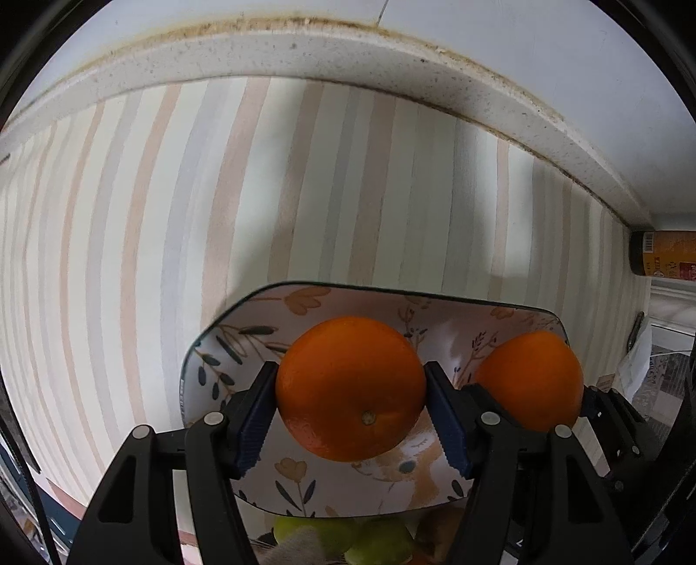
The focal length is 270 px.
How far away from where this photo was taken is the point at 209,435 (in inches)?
2.46

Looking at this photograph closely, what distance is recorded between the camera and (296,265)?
142 mm

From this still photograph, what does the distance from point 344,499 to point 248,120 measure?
0.829 ft

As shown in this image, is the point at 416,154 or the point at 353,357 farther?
the point at 416,154

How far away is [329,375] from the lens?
9.1 centimetres

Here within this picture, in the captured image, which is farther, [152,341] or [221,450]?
[152,341]

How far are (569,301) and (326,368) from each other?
22.8 centimetres

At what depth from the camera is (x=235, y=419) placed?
0.073m

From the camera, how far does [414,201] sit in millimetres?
148

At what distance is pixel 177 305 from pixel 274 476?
0.409 ft

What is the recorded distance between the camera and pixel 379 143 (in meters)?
0.140

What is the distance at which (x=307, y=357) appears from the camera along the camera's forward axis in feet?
0.308

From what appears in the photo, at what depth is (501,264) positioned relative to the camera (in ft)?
0.537

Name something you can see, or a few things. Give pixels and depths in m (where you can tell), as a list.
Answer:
- floral plate [226,348]: 0.121 m
- striped cloth [131,217]: 0.119 m
- orange-labelled bottle [666,259]

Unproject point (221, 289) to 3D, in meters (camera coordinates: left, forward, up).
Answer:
(0.071, 0.136, 0.003)

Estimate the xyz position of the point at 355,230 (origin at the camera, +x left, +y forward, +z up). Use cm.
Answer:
(-0.3, 14.5, 3.6)

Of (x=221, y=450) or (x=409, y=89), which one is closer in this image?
(x=221, y=450)

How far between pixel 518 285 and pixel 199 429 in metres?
0.205
